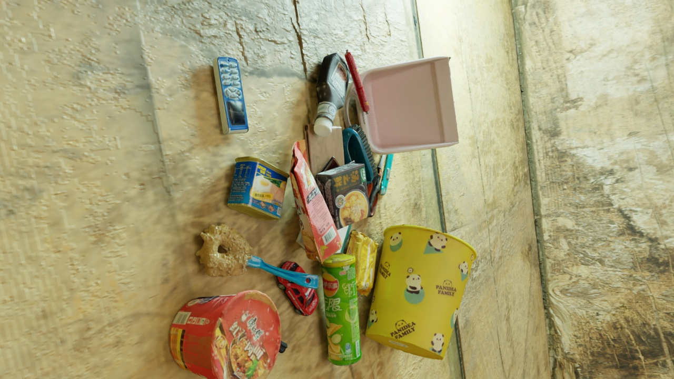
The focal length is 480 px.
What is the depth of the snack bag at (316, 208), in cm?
88.4
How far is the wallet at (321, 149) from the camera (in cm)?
100.6
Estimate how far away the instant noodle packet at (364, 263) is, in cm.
108.6
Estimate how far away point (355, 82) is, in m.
1.06
